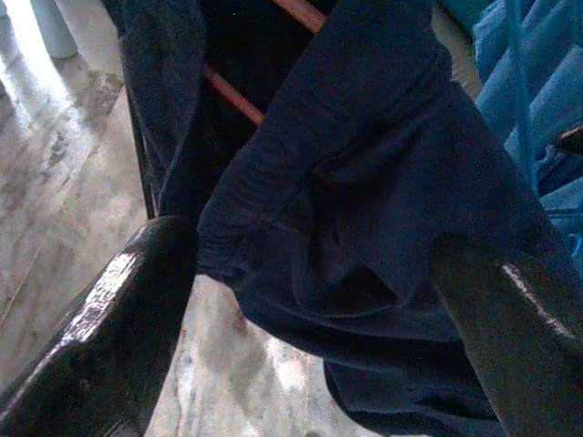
Q: Quick one: how much further out is point (179,407) than point (197,21)? (Unit: cm) Round it. Don't use digits.
A: fifty-nine centimetres
Q: I need to know: is the cloth at (364,183) over 20 centimetres from the camera?
A: no
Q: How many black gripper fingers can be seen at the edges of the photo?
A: Two
Q: Kindly provide the distance between the cloth at (364,183) and point (447,283). (Unit: cm) Round it. Don't use digits.
A: four centimetres
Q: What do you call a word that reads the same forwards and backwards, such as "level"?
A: A word that reads the same in both directions is called a palindrome.
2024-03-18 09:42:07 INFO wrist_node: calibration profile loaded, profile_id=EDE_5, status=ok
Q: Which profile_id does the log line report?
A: EDE_5
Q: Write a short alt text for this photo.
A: Dark navy fabric hangs between two black gripper fingers above a shiny, marble-patterned floor.
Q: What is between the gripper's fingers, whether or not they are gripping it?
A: Dark navy fabric
